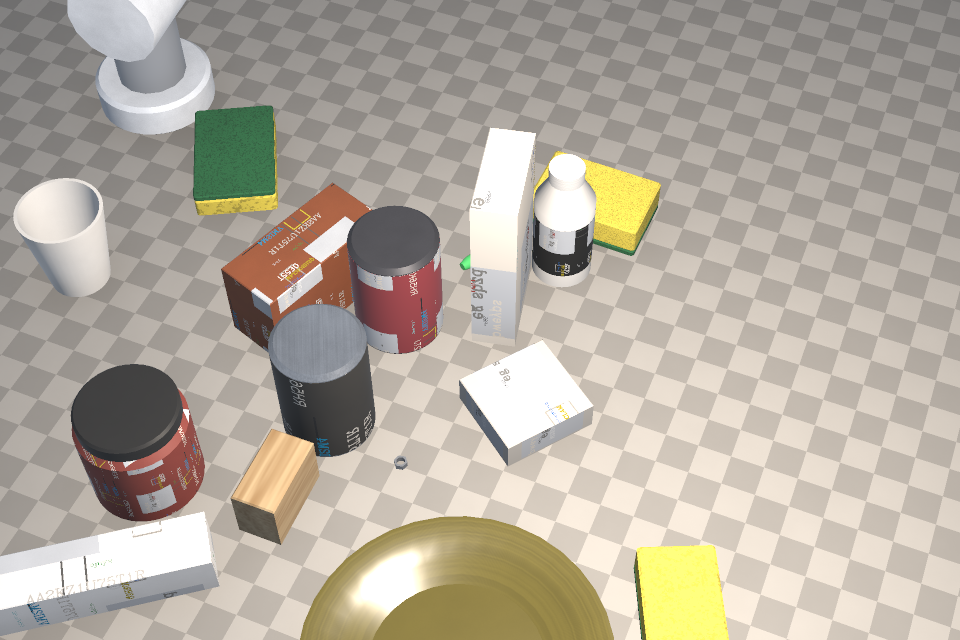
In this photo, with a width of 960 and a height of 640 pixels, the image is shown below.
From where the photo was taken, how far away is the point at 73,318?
1.210m

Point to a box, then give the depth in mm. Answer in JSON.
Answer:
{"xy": [294, 265], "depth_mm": 1143}

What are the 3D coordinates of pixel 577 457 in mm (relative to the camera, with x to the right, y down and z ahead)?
(77, 109, 1121)

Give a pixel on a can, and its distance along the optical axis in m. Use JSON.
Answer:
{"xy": [396, 278], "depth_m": 1.102}

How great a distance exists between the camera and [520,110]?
4.473 ft

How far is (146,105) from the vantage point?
1.320 m

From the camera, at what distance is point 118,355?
3.889 feet

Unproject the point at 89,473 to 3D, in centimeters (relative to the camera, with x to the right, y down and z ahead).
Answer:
(-29.0, 11.4, 105.1)

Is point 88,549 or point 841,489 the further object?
point 841,489

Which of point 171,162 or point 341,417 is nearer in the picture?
point 341,417

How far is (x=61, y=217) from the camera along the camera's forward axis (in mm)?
1220

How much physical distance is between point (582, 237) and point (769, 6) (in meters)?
0.429

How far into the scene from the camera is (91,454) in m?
1.027

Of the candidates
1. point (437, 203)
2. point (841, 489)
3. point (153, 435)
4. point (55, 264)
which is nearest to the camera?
point (153, 435)

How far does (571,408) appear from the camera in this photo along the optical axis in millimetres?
1116

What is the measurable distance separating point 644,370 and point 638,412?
0.140ft

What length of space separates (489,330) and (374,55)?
379mm

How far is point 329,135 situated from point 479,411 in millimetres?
363

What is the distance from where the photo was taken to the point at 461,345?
3.904 feet
